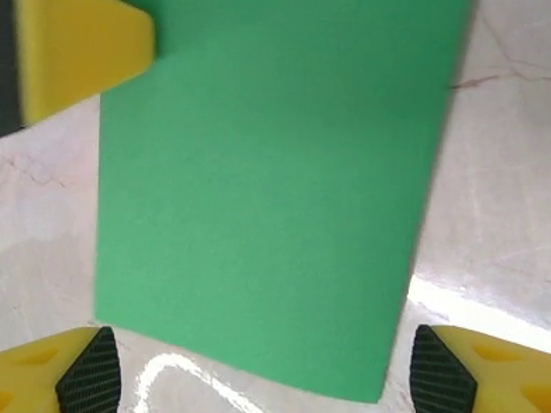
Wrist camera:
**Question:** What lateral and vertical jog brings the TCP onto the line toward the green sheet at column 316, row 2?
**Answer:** Right: 1.5 centimetres; up: 4.1 centimetres

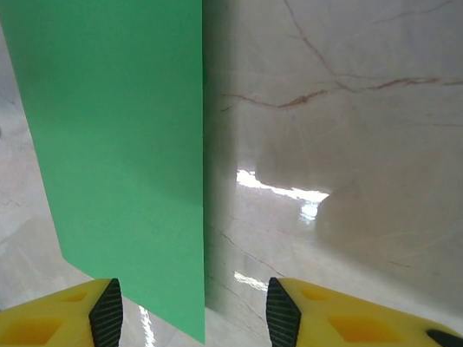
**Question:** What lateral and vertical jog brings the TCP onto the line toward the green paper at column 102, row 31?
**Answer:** Left: 3.2 centimetres; up: 6.2 centimetres

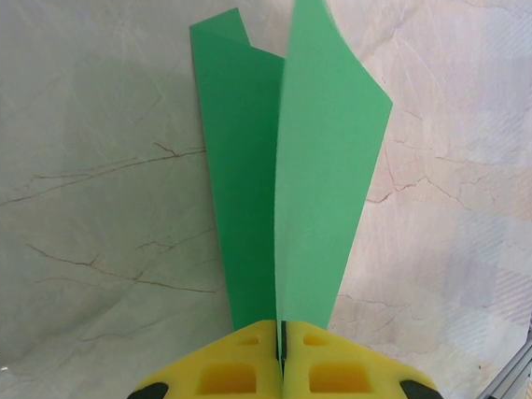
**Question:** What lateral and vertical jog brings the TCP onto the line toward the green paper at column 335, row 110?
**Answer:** Right: 2.2 centimetres; up: 4.1 centimetres

